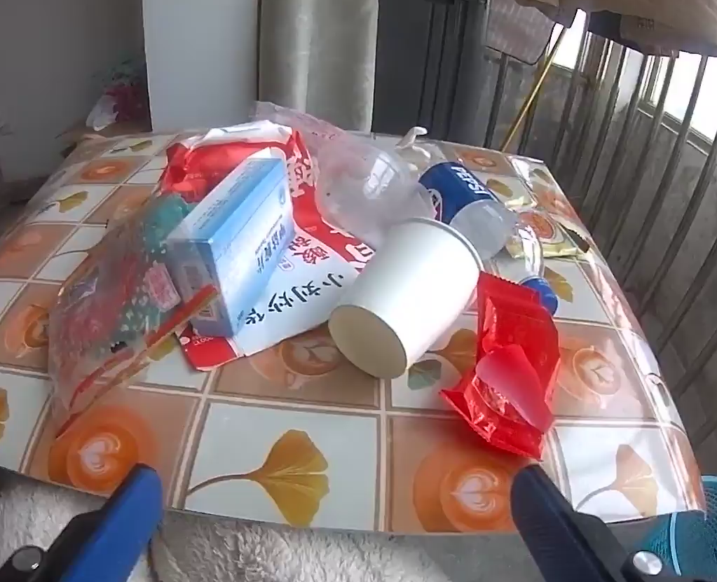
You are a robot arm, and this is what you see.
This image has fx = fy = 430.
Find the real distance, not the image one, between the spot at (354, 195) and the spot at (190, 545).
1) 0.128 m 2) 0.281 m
2
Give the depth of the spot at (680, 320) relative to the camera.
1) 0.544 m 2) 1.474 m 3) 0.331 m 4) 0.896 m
4
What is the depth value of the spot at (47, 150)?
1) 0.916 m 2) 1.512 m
2
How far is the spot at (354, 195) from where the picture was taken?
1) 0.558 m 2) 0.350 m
2
